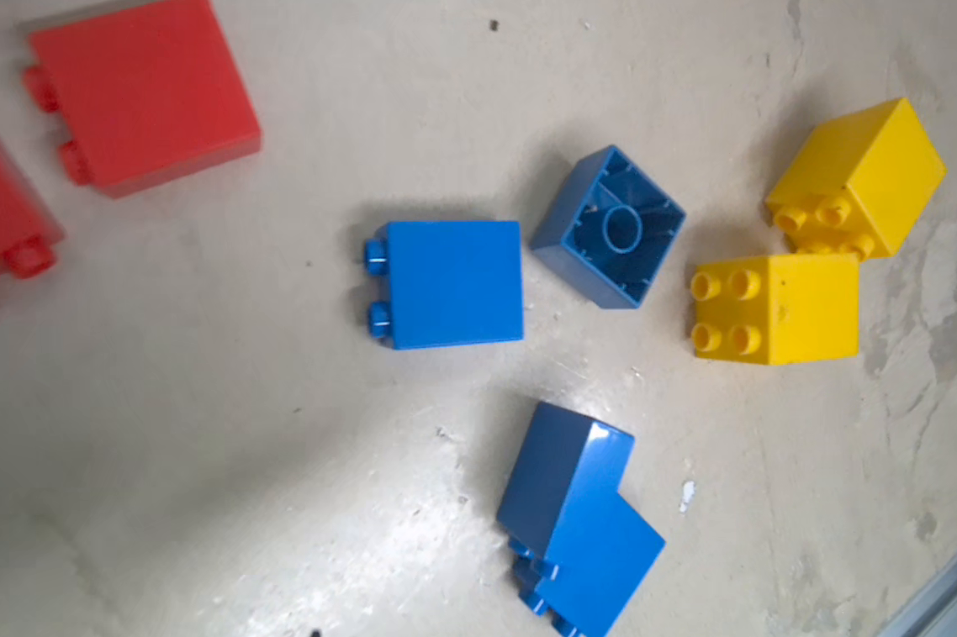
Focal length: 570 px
As a shutter curtain closes across the frame starting from the left, which is hidden last, the yellow lego at pixel (860, 181) or the blue brick at pixel (586, 546)?
Answer: the yellow lego
If the hollow-side-up blue lego at pixel (608, 231) were nudged slightly to the left in the image, would the gap between it and the yellow brick at pixel (776, 307) in the photo shrink?
Answer: no
If a divider were set up midway between the yellow brick at pixel (776, 307) and the blue brick at pixel (586, 546), which compartment would the blue brick at pixel (586, 546) end up in, from the camera's view: left or right?
Answer: left
If the robot collected items in top-down order as shown in the photo, which of the blue brick at pixel (586, 546) or the yellow lego at pixel (860, 181) would be collected earlier?
Answer: the yellow lego
To bring the yellow lego at pixel (860, 181) to the middle of the view, should the image content be dragged left or right?
Answer: left
